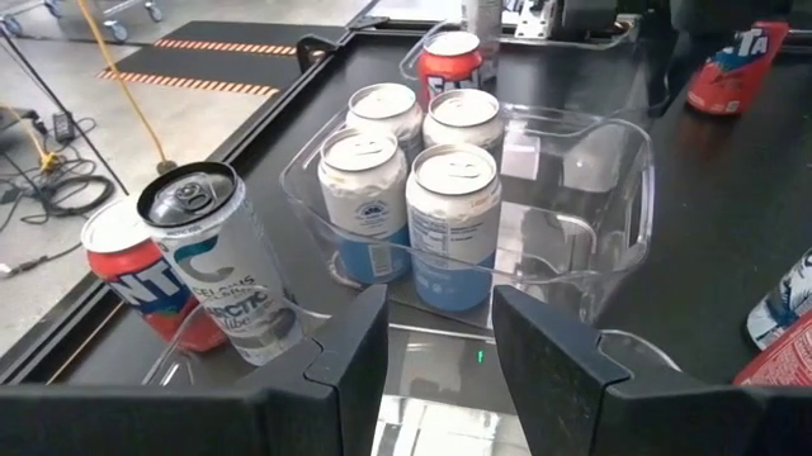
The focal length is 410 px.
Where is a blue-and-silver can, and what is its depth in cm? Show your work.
Location: (452, 185)
Endpoints: (409, 227), (497, 227)
Span in pixels = 497 - 409 = 88 px
Physical span ≈ 6.1 cm
Distance from the camera = focal length × physical span / span in pixels = 410 × 6.1 / 88 = 28.4 cm
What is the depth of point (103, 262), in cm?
25.0
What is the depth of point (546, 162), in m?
0.394
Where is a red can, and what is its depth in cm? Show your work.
Location: (449, 63)
Endpoints: (417, 71), (480, 57)
Span in pixels = √((480 - 417)² + (71 - 57)²) = 65 px
Physical span ≈ 6.3 cm
Distance from the camera = focal length × physical span / span in pixels = 410 × 6.3 / 65 = 39.7 cm
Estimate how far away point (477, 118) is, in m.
0.312
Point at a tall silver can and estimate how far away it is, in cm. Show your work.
Location: (196, 208)
Endpoints: (188, 286), (265, 234)
Span in pixels = √((265 - 188)² + (286 - 234)²) = 93 px
Physical span ≈ 5.3 cm
Distance from the camera = focal length × physical span / span in pixels = 410 × 5.3 / 93 = 23.4 cm
